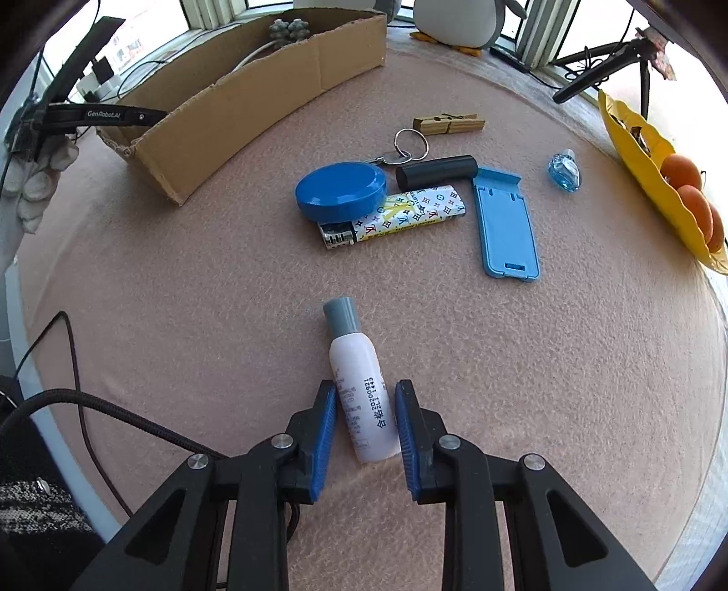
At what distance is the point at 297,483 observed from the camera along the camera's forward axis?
0.066 m

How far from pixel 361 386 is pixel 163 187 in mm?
168

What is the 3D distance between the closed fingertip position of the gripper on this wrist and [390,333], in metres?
0.031

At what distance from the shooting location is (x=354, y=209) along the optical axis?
0.423ft

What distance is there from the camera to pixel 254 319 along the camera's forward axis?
136 millimetres

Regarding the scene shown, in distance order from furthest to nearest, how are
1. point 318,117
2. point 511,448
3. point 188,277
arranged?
point 318,117 > point 188,277 > point 511,448

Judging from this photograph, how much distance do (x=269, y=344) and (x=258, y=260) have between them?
0.155 feet

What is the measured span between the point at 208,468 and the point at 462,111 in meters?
0.282

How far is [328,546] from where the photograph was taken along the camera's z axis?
105mm

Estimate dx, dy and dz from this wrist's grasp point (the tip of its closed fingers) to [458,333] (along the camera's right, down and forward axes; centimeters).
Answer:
(4.5, -2.8, 0.5)

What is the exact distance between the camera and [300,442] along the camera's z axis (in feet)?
0.262

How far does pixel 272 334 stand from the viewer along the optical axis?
134 millimetres

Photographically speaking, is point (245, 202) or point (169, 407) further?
point (245, 202)

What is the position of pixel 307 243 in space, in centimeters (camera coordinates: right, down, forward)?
(-3.2, -4.0, 14.7)

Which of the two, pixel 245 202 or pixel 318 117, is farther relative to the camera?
pixel 318 117

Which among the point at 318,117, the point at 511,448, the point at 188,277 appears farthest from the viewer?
the point at 318,117

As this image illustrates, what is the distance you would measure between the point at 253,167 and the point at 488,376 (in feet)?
0.640

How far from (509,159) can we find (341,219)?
0.477 ft

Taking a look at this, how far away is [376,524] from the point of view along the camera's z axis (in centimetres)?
10.9

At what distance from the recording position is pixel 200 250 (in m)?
0.146

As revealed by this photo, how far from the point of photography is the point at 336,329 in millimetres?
121

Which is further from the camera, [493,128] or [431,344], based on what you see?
[493,128]

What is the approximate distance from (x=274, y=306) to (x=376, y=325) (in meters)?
0.052

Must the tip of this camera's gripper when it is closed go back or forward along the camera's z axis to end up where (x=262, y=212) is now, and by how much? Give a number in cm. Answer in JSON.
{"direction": "forward", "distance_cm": 2.3}

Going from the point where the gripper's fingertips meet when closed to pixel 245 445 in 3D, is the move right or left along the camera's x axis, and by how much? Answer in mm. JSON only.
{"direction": "left", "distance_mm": 60}

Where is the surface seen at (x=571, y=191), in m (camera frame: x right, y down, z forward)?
(0.158, -0.096, 0.158)

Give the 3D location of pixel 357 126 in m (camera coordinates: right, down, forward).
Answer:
(-0.006, -0.140, 0.174)
